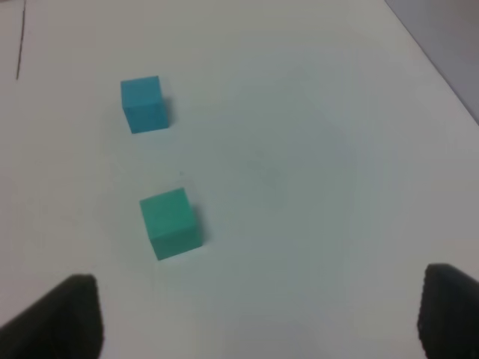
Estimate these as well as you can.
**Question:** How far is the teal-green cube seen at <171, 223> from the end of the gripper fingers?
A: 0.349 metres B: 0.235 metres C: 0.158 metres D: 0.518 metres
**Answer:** B

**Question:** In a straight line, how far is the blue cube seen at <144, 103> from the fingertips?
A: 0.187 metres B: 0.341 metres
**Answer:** B

